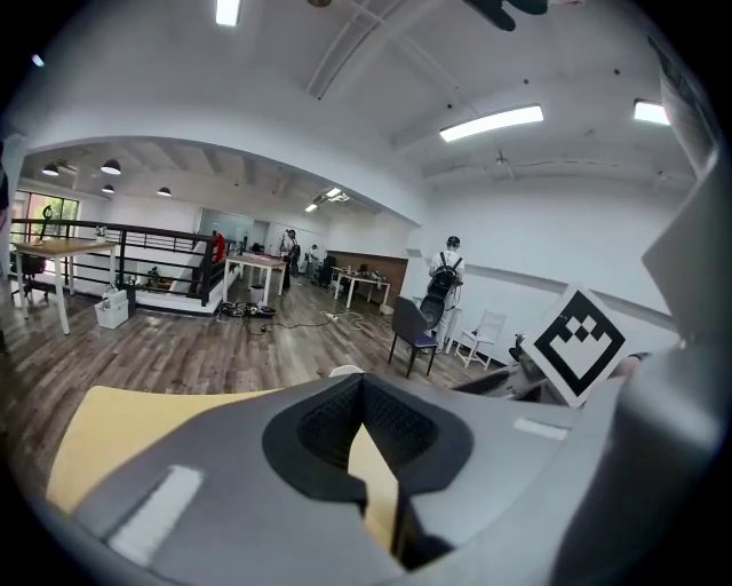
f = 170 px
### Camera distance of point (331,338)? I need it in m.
Roughly 2.29 m.

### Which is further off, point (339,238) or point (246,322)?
Point (339,238).

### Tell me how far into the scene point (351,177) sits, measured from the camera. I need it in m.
Roughly 2.51 m.

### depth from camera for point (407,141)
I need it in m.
Roughly 2.48 m.

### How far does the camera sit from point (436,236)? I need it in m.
Roughly 3.49 m.

